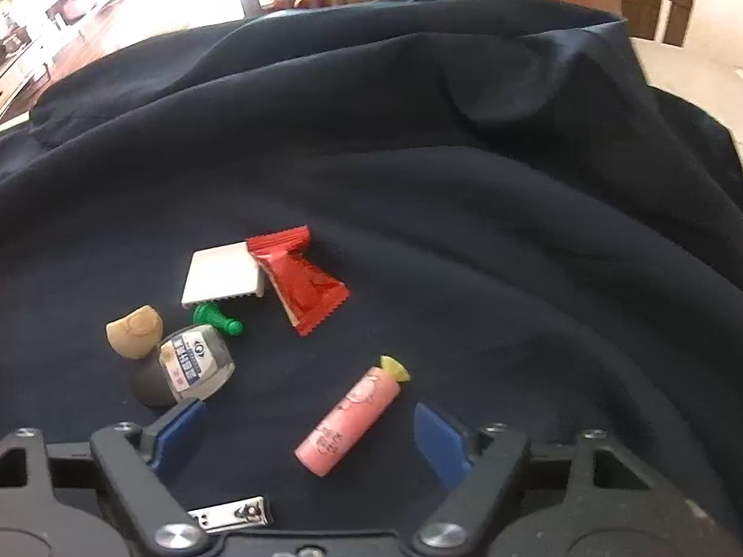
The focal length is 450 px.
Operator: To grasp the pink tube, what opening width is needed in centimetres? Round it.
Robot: 2 cm.
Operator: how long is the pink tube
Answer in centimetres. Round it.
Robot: 6 cm.
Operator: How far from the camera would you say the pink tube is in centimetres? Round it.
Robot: 18 cm.
